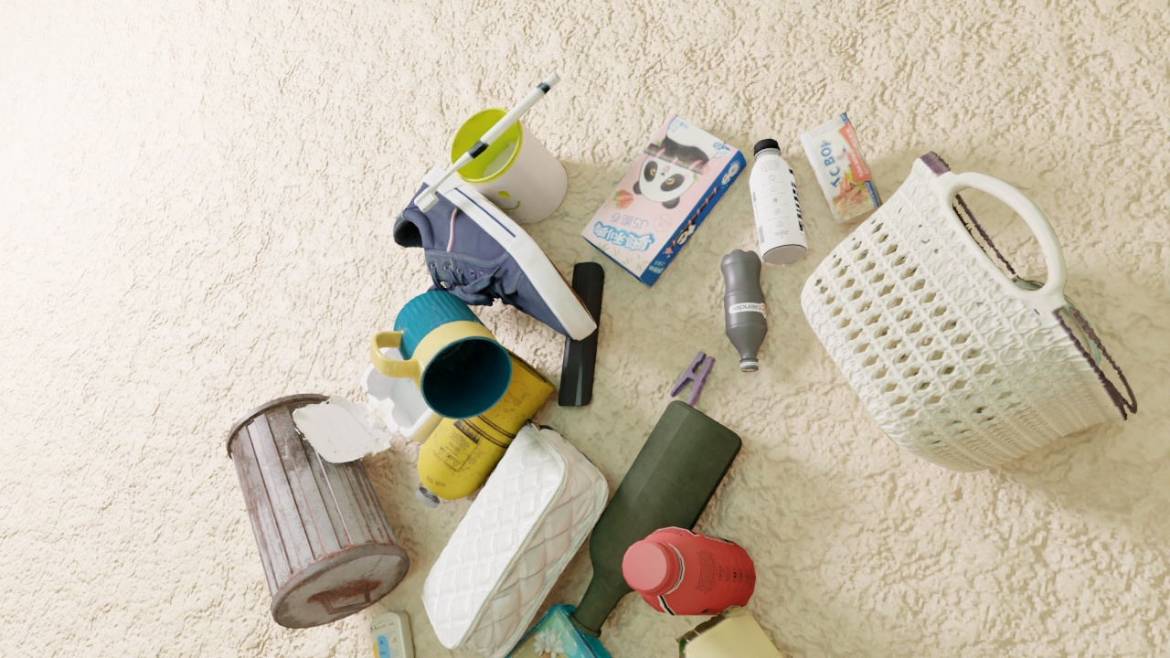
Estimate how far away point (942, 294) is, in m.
0.498
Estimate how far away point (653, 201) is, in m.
0.801
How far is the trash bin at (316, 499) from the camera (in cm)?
83.1
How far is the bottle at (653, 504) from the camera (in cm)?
71.0
